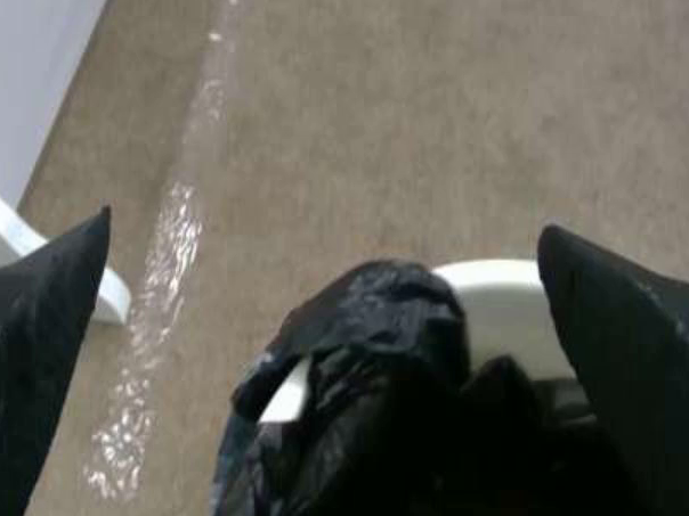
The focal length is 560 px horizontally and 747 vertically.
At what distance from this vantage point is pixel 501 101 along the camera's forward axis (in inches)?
27.89

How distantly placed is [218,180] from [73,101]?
0.202 metres

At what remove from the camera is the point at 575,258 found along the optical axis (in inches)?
5.09

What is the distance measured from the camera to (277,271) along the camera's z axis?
56.8cm

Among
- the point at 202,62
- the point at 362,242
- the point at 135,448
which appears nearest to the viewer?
the point at 135,448

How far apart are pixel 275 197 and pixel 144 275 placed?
0.154m

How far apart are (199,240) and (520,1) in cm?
52.4

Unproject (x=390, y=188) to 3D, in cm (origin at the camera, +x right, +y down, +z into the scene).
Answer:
(5.0, -5.9, 63.3)

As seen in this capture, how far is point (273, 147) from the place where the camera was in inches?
25.19

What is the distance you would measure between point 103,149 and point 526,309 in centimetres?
51.2

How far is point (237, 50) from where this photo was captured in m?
0.706

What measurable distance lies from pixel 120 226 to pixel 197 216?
3.23 inches

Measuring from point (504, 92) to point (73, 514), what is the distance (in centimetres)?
59.4

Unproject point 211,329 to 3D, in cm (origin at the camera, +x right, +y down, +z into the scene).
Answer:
(-12.8, 5.2, 52.9)

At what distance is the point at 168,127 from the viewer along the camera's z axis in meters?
0.637

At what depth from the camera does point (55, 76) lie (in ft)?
1.871

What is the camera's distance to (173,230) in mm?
575

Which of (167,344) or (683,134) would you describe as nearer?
(167,344)

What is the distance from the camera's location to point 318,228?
59.7 centimetres

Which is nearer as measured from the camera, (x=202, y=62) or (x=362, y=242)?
(x=362, y=242)

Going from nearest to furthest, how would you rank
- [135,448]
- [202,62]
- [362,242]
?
1. [135,448]
2. [362,242]
3. [202,62]

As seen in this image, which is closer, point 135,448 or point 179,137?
point 135,448

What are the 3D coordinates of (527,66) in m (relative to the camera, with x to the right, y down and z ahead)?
(0.233, -0.185, 0.743)
